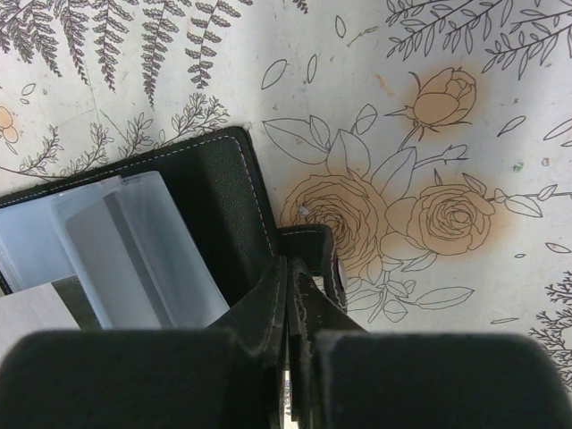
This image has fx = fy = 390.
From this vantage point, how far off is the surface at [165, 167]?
Estimated at 15.3 cm.
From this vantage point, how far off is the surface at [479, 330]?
Estimated at 14.1 cm.
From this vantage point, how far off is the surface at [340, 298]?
Estimated at 15.0 cm.
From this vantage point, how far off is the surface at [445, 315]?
Estimated at 14.3 cm.
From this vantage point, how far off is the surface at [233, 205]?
Estimated at 14.9 cm.
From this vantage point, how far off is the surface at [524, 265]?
Estimated at 12.9 cm.
